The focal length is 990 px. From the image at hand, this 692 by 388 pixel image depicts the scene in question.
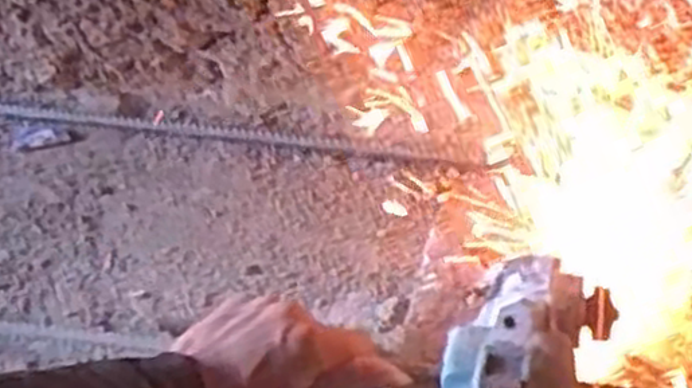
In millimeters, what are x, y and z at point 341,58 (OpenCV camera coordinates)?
(-3, -101, 732)

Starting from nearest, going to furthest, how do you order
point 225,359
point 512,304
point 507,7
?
point 512,304, point 225,359, point 507,7

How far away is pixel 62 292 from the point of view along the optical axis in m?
0.719

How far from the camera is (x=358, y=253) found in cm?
69.7

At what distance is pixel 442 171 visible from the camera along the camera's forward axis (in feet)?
2.377

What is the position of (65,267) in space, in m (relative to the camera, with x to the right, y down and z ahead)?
(-0.203, 0.053, 0.732)

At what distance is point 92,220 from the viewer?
2.470 ft

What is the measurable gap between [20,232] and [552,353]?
1.461 feet

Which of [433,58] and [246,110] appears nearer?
[433,58]

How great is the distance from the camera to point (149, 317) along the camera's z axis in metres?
0.695

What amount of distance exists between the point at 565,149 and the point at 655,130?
0.063m

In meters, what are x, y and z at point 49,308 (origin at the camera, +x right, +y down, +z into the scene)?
(-0.209, 0.080, 0.713)

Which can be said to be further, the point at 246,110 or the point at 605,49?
the point at 246,110

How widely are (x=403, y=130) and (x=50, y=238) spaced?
0.902ft

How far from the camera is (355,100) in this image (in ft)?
2.487

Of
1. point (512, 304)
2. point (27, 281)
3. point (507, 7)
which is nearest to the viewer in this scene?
point (512, 304)

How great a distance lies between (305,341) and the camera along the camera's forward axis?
0.557 m

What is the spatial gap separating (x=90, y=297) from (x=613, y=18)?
40.8 centimetres

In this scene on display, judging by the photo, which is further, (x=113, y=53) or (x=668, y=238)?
(x=113, y=53)

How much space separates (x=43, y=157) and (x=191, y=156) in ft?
0.398

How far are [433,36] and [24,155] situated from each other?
0.347 meters

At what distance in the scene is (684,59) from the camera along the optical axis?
63.9 centimetres

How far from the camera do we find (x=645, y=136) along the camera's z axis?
0.665 m
